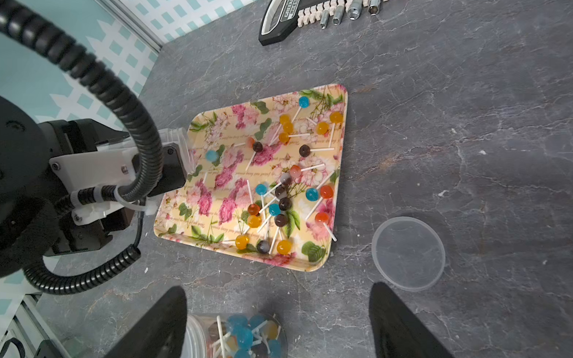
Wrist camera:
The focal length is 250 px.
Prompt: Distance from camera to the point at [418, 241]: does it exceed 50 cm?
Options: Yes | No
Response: No

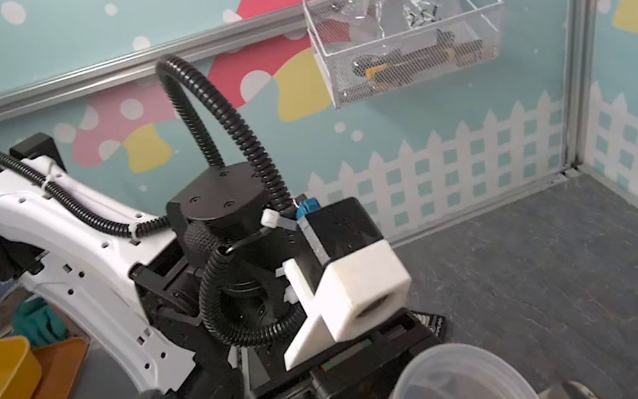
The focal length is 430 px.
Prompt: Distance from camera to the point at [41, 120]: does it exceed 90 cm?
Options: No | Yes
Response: No

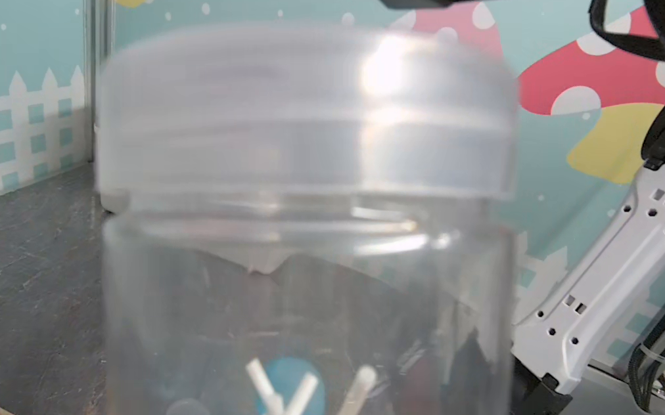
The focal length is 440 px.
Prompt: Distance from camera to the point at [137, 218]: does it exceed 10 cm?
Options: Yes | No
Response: No

